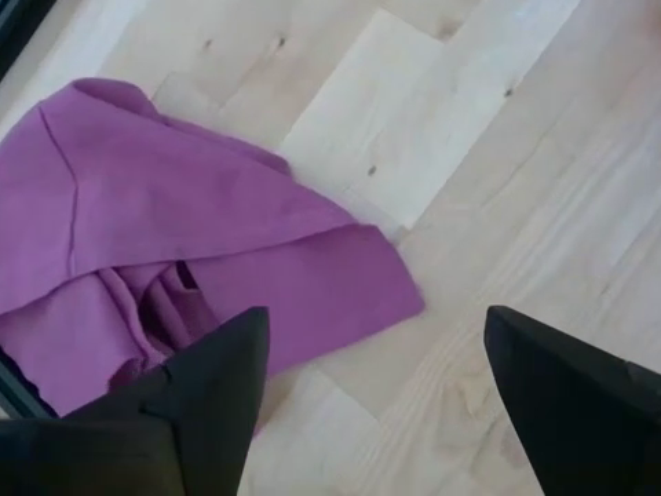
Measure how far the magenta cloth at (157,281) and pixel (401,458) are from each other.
About 16.0 centimeters

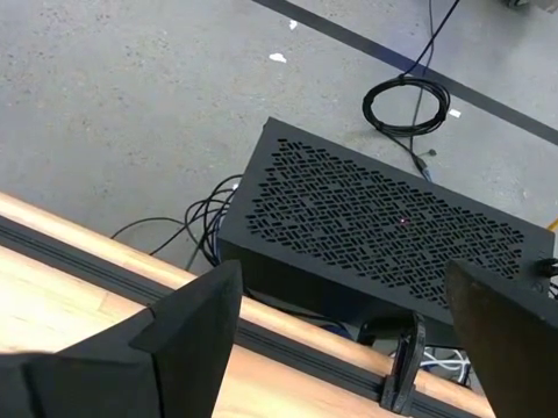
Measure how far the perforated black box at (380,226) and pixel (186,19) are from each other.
About 119.6 centimeters

